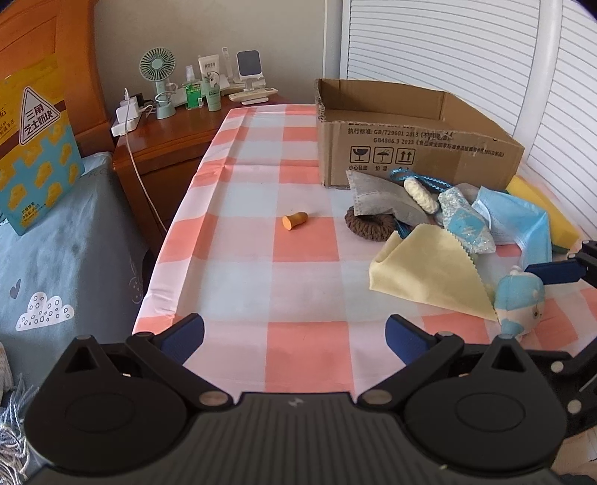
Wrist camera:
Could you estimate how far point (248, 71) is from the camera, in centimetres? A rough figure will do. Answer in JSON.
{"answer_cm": 63}
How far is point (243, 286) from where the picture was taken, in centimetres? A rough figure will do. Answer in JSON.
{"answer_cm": 21}
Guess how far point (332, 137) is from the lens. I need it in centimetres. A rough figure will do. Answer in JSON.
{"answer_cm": 24}
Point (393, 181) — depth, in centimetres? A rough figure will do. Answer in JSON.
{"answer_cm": 28}
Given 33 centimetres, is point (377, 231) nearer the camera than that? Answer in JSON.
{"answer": true}
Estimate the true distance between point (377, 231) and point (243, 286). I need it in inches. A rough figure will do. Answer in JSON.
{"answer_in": 5}
